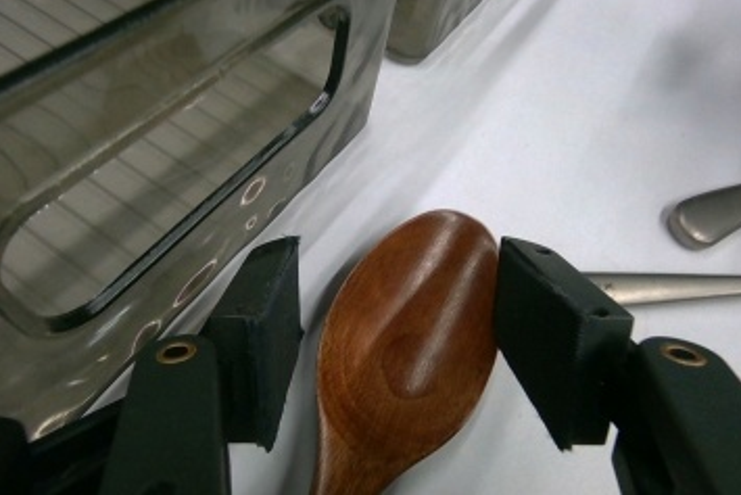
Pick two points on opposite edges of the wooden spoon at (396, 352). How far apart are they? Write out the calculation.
Physical span ~ 3.7 cm
Edges: (320, 349), (495, 357)
Apparent span = sqrt((495 - 320)**2 + (357 - 349)**2) = 175 px
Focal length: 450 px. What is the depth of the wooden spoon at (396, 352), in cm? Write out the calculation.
Depth = focal length * physical span / apparent span = 450 * 3.7 / 175 = 9.5 cm
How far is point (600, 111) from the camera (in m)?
0.187
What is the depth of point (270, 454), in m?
0.104
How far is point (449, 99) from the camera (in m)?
0.176
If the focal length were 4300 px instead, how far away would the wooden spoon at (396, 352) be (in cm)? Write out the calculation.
Depth = focal length * physical span / apparent span = 4300 * 3.7 / 175 = 90.9 cm
